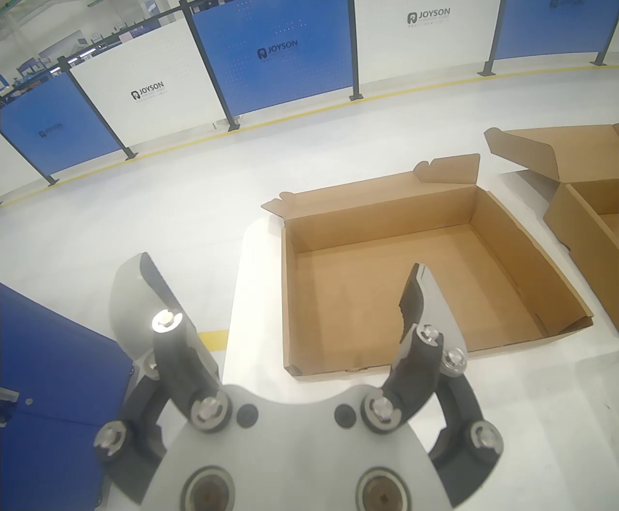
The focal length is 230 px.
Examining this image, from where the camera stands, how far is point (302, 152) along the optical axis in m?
2.096

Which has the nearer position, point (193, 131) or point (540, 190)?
point (540, 190)

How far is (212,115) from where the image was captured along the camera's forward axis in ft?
8.855

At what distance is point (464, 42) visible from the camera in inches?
86.99

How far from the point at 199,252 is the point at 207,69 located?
2.081 metres

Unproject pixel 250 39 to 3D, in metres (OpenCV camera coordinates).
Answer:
(-0.485, -2.099, 2.137)

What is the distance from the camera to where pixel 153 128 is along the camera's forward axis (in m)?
2.749

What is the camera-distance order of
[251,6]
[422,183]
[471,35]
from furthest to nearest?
1. [471,35]
2. [251,6]
3. [422,183]

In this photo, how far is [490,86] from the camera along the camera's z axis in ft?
7.363

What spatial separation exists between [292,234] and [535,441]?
38.2cm

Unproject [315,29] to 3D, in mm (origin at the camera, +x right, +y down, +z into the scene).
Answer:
(145, -2177, 2110)

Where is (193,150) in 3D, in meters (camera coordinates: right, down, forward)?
(-1.251, -1.229, 2.649)

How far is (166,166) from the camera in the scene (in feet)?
8.261

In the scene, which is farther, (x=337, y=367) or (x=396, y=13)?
(x=396, y=13)

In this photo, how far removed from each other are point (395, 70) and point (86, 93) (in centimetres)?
342.4

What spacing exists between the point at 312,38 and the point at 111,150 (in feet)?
9.116

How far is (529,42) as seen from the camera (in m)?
2.145

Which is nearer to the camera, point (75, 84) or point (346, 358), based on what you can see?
point (346, 358)

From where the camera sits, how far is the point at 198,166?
2346 mm

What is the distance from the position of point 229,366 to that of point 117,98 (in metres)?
3.442

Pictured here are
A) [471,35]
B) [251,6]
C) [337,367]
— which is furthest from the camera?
[471,35]

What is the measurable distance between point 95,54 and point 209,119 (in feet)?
4.035

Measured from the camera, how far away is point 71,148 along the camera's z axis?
9.112ft
